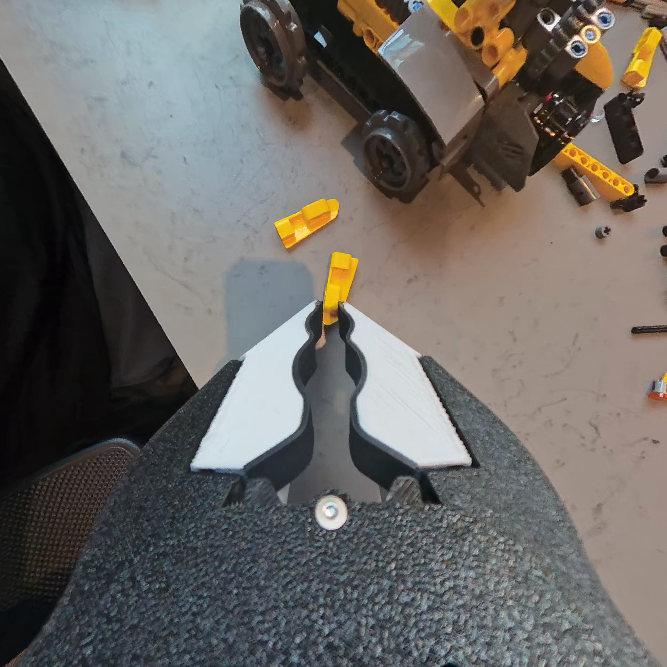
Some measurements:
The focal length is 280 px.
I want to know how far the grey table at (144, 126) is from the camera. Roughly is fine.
0.15 meters

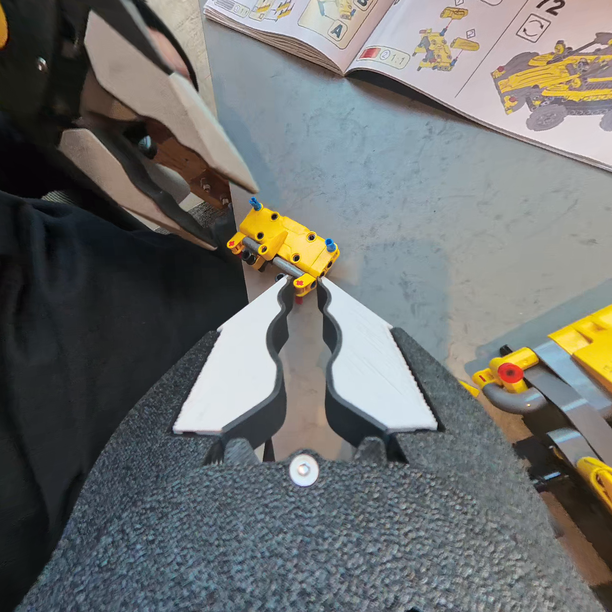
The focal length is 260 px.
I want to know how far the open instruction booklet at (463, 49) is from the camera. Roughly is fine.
0.14 meters

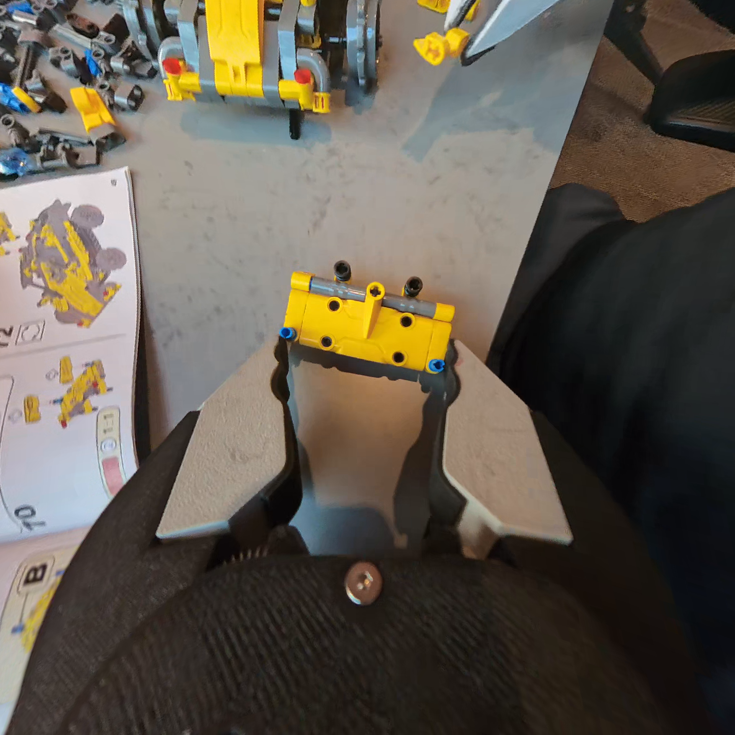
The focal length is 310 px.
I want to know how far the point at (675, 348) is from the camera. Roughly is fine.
0.14 meters

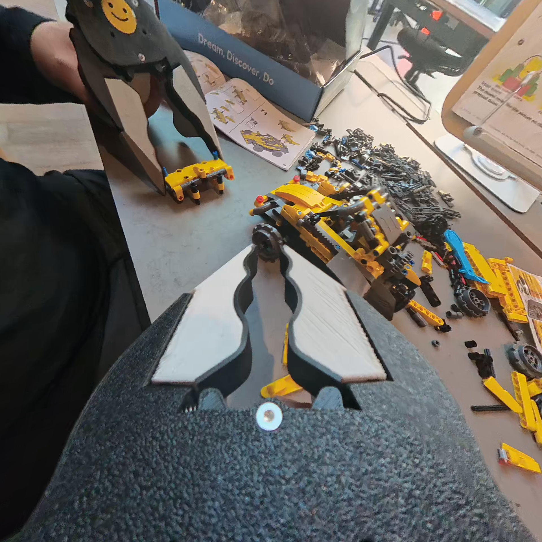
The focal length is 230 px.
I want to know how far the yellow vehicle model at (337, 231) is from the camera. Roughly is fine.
0.23 meters

